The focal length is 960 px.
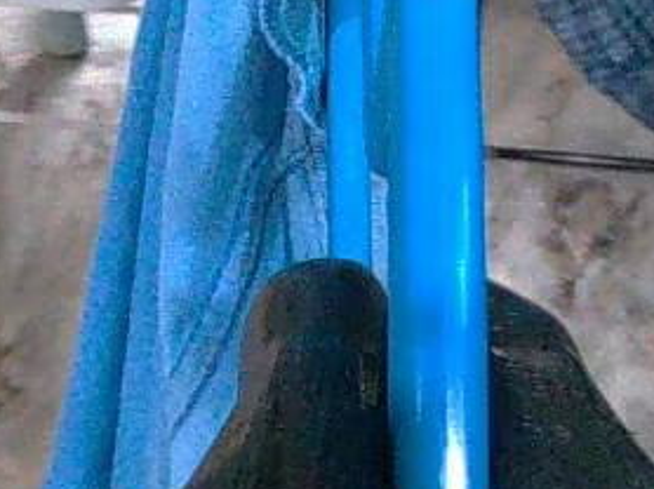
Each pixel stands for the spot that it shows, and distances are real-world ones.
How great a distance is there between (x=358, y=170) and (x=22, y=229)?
1.105 m

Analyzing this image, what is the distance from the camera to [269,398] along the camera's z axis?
72mm

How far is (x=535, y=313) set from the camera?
3.32 inches

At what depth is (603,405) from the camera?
74 mm

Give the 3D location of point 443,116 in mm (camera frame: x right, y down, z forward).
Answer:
(9, -10, 71)

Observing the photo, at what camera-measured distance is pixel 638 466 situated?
0.223 ft

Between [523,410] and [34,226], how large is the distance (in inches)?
46.18

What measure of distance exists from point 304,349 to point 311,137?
7.8 cm

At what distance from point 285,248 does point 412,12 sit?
85 mm

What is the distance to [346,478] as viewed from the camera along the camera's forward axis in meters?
0.064

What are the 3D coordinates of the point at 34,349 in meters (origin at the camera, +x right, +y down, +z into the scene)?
(-0.322, 0.116, 1.038)

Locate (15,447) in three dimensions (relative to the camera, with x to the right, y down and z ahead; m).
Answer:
(-0.314, 0.206, 0.950)

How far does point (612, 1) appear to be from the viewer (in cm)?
84.2

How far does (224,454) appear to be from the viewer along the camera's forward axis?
0.070m

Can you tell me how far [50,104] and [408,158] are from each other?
137.8 cm

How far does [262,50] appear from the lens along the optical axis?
0.158 meters

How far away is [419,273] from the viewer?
0.067 m

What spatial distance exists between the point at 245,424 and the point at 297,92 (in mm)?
88
